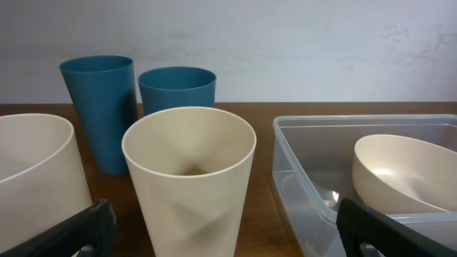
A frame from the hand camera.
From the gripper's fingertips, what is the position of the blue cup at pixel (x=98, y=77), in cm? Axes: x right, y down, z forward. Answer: (-15.8, -9.6, 18.4)
